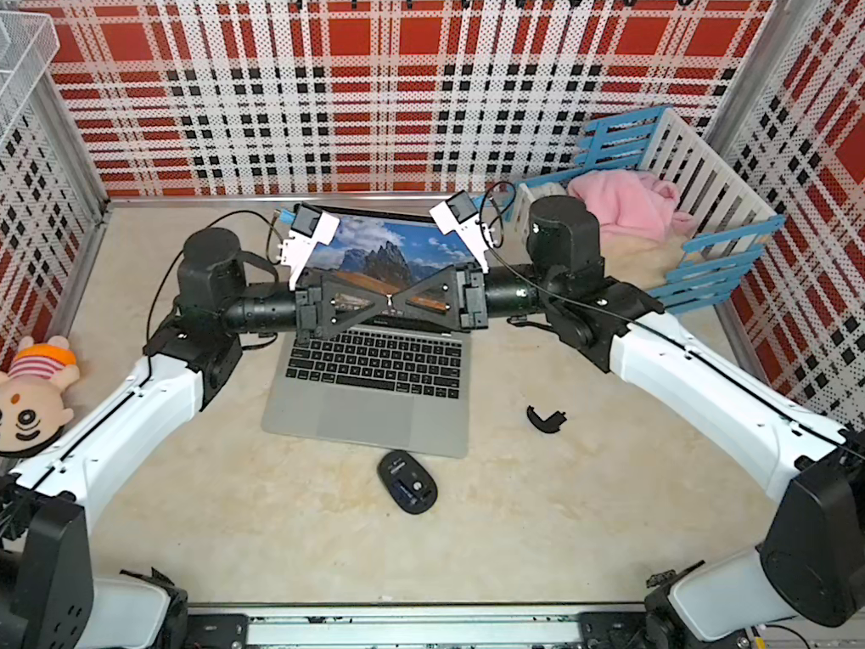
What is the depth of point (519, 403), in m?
0.961
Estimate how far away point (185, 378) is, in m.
0.580
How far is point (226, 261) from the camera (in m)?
0.608
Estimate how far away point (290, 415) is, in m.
0.954
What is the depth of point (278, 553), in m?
0.828
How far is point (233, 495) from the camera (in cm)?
86.9
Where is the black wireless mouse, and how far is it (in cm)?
(413, 489), 84.6 cm
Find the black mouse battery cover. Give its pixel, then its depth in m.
(551, 424), 0.937 m
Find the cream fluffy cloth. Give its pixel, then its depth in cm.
(639, 260), 103.1 cm
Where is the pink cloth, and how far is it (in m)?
(637, 205), 1.021 m
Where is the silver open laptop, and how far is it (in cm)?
(406, 386), 97.0 cm
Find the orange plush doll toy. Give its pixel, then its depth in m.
(25, 410), 0.867 m
